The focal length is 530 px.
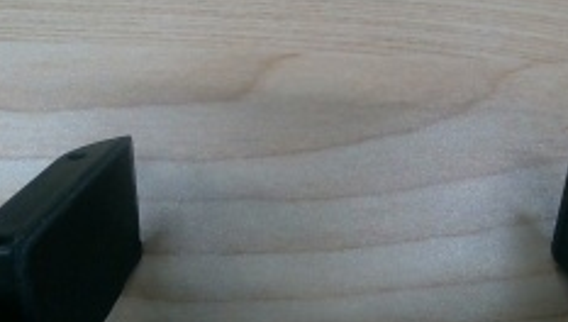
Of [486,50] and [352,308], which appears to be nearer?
[352,308]

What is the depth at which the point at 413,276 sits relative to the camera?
101mm

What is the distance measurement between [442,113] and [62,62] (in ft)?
0.287

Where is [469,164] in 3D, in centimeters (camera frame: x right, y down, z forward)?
(3.9, 0.1, 11.0)

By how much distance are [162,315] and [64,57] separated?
0.065 m

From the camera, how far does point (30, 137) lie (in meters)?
0.115

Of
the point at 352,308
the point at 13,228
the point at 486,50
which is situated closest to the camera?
the point at 13,228

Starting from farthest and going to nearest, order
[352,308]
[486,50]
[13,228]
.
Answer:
1. [486,50]
2. [352,308]
3. [13,228]

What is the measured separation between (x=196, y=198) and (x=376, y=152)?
0.039 m

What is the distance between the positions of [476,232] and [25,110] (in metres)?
0.099

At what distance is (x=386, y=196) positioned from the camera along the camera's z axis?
0.354ft

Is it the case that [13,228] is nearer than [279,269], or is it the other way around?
[13,228]

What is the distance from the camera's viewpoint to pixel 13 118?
0.117 m

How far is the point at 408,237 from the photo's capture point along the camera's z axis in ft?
0.343

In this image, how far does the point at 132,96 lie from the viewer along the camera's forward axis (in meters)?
0.119

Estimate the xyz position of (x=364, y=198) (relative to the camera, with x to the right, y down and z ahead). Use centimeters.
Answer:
(1.6, 0.8, 10.8)

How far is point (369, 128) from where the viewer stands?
114 millimetres

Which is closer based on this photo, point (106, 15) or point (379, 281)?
point (379, 281)

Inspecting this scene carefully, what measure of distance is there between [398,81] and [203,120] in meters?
0.045

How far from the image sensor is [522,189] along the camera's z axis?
108mm

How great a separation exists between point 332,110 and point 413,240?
0.033m

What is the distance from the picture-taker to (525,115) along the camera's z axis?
0.378ft

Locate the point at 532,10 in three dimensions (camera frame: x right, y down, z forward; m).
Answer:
(0.061, -0.037, 0.127)
